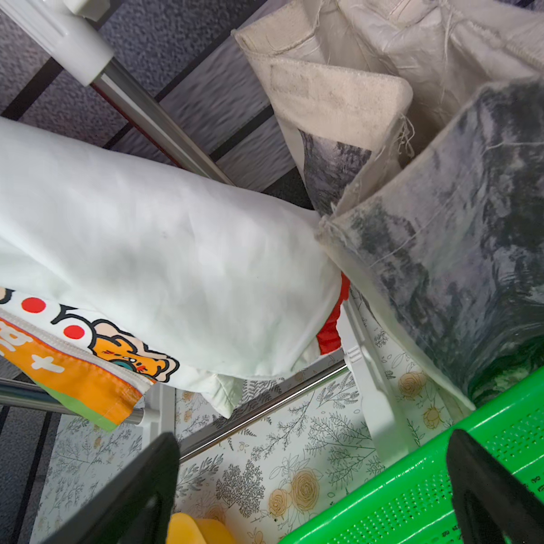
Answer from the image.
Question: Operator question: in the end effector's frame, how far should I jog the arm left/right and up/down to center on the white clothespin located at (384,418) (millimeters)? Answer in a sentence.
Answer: To center the white clothespin located at (384,418) on the tool axis, the gripper moves 78 millimeters right and 183 millimeters down.

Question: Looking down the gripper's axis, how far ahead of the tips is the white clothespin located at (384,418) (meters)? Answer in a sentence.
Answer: The gripper's remaining advance to be level with the white clothespin located at (384,418) is 0.163 meters.

